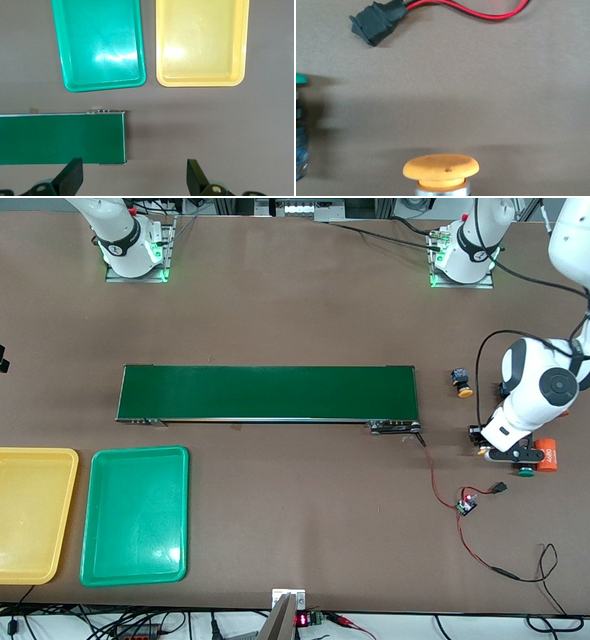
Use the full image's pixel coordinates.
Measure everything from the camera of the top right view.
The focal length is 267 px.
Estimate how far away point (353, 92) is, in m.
0.19
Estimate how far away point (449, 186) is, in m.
0.13
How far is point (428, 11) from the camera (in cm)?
18.3
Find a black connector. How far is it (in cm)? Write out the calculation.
Location: (373, 20)
Endpoints: (357, 34), (405, 6)
Size in the image = √((405 - 357)² + (34 - 6)²) = 56 px
Physical size ≈ 3.6 cm
Distance from the camera = focal length × physical size / size in the image = 267 × 3.6 / 56 = 17.2 cm
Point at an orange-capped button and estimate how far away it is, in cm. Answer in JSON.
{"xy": [440, 181], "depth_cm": 12.6}
